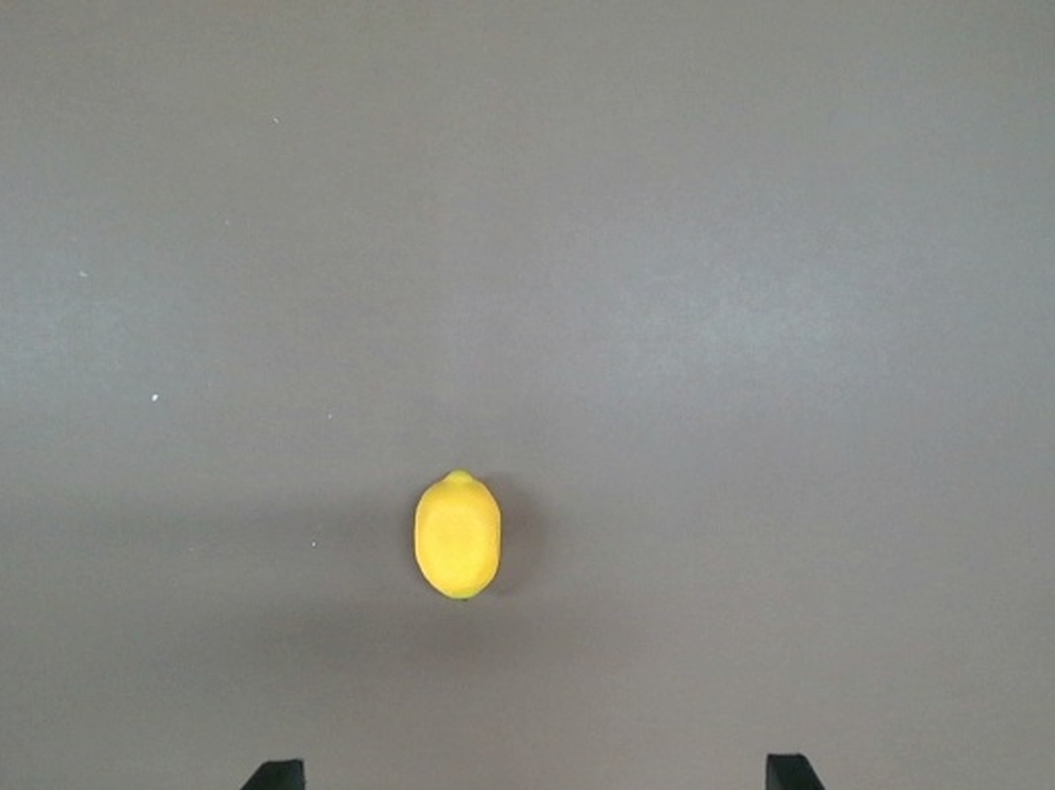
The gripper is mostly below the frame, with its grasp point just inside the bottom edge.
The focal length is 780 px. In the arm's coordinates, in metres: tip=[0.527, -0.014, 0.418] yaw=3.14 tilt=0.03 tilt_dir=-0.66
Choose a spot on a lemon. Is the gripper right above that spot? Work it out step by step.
Lemon: pixel (458, 518)
Going straight down, the gripper lands at: (581, 511)
Gap right in the picture ≈ -0.083 m
Gap up in the picture ≈ 0.003 m
Picture right, in the arm's axes = (cos(yaw), sin(yaw)) = (cos(3.14), sin(3.14)) = (-1.000, 0.002)
Picture up, in the arm's axes = (-sin(yaw), cos(yaw)) = (-0.002, -1.000)
Move = gap right · picture right + gap up · picture up = -0.083 · (-1.000, 0.002) + 0.003 · (-0.002, -1.000) = (0.083, -0.003) m
Target = tip + move = (0.527, -0.014) + (0.083, -0.003) = (0.610, -0.017) m
Length of the move = √(0.083² + (-0.003)²) = 0.083 m
Lined up (within 0.02 m)? 0.083 ≥ 0.02, so no
